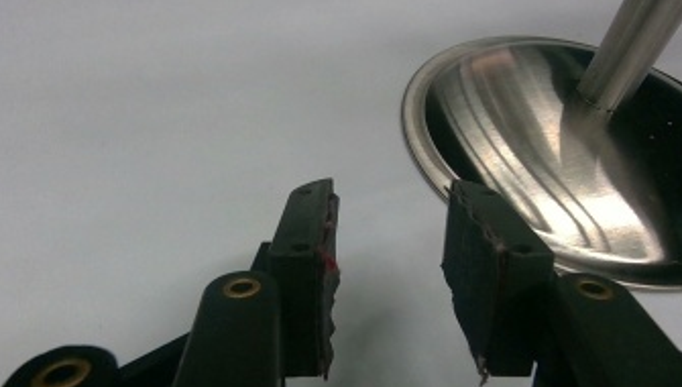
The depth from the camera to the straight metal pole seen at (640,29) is 144 mm.
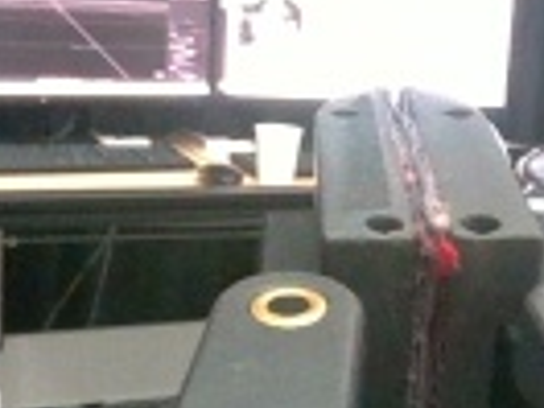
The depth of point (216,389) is 66 mm.
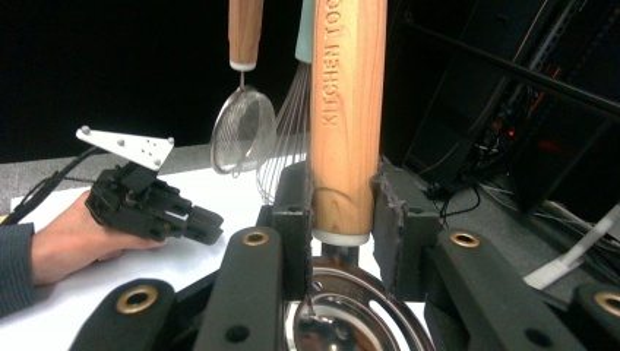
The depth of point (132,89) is 1218 mm.
